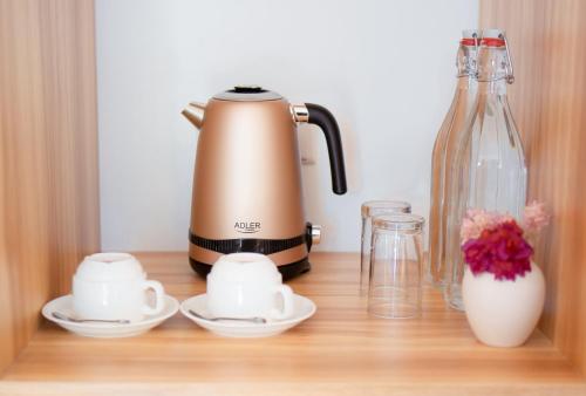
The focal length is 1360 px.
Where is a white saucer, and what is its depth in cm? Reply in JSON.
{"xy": [107, 327], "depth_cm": 146.1}
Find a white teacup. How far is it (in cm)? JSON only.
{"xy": [114, 288], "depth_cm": 147.4}
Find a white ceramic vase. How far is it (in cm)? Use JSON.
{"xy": [503, 306], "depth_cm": 143.1}
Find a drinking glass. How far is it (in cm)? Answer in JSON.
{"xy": [396, 266], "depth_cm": 171.7}
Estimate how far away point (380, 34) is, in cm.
182.3
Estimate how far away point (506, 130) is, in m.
1.55
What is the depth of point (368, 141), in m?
1.85
